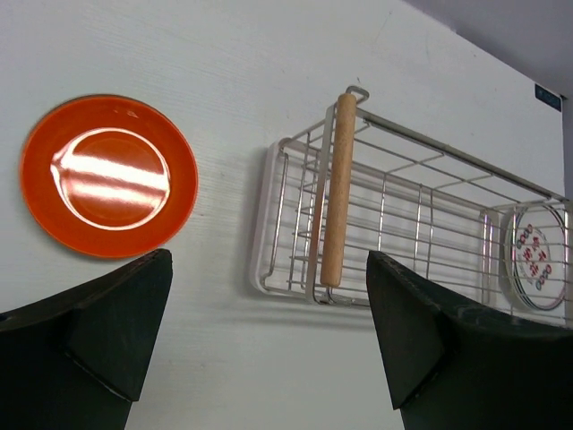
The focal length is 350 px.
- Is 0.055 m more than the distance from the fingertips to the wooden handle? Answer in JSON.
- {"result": false}
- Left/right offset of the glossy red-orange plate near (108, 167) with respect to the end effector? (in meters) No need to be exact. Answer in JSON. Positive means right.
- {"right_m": -0.16}
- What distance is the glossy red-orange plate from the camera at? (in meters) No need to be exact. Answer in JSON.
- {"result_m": 0.34}
